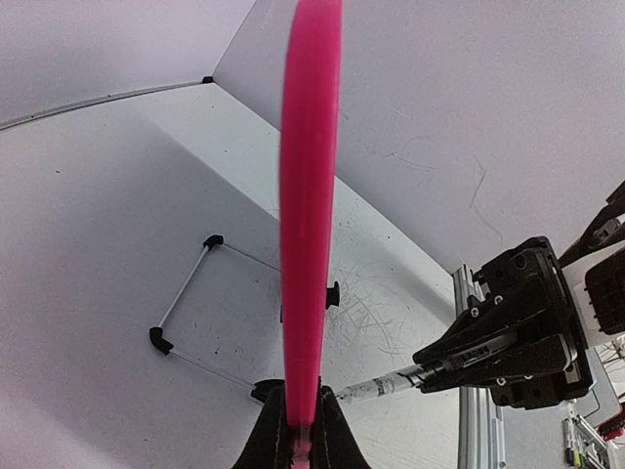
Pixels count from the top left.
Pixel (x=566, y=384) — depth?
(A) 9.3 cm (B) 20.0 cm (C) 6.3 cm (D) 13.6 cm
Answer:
D
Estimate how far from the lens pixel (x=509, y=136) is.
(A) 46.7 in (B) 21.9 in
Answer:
B
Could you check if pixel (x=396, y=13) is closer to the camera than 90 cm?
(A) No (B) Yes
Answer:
B
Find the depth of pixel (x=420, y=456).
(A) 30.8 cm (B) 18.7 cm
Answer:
A
